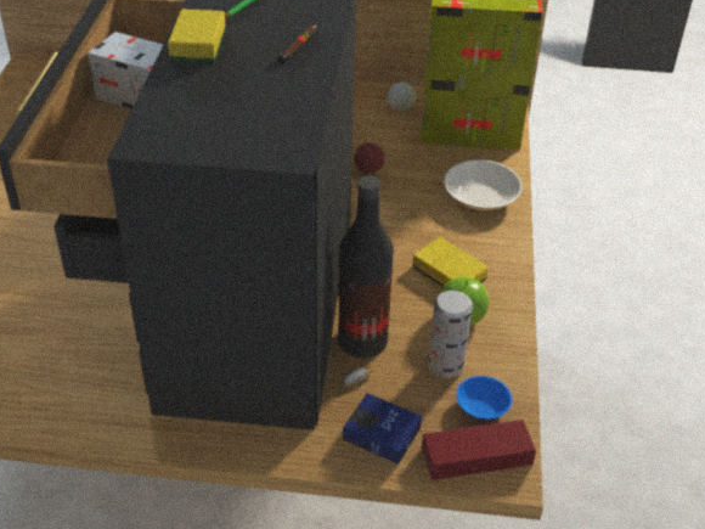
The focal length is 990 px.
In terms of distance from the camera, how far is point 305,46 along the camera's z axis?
1283 mm

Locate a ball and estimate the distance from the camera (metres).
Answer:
(368, 157), 1.776 metres

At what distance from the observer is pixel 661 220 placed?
9.301 ft

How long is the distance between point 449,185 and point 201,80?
2.162ft

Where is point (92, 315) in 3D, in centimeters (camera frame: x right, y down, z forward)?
(-40.3, 7.9, 153.0)

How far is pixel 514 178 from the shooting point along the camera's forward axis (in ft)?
5.811

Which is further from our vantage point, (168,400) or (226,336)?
(168,400)

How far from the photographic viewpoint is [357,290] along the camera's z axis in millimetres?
1384

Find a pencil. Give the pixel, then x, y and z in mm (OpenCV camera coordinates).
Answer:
[295,44], at (-73, -284, 1267)

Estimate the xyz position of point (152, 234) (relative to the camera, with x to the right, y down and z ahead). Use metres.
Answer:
(-0.236, -0.036, 1.159)

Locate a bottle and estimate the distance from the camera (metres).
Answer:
[365,277], 1.366 metres

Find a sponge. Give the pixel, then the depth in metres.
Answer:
[447, 263], 1.596 metres

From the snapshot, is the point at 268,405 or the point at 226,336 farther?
the point at 268,405

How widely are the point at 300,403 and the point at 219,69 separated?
1.493 ft

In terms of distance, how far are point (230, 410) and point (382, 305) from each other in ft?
0.852

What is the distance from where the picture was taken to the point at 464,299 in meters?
1.382

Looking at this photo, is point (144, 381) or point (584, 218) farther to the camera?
point (584, 218)

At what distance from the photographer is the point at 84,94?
1.350 meters

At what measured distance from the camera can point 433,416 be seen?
55.03 inches

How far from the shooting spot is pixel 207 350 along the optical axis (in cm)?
128.7

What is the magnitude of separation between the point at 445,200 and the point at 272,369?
0.595 meters
